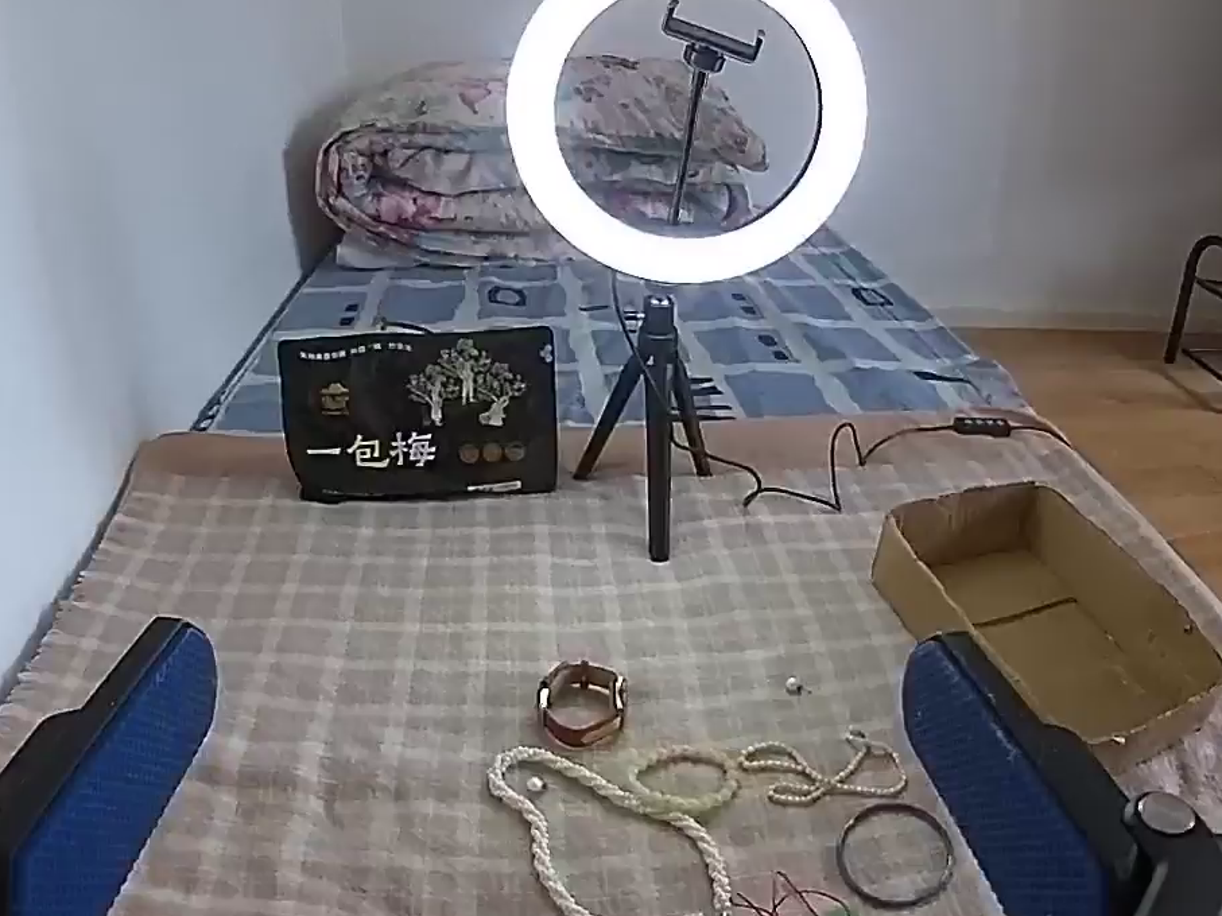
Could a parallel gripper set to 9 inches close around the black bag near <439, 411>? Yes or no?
yes
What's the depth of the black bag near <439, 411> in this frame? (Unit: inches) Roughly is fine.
roughly 27 inches
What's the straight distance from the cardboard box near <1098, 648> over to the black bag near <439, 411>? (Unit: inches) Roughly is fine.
roughly 22 inches
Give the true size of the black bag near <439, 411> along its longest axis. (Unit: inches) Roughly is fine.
roughly 9 inches
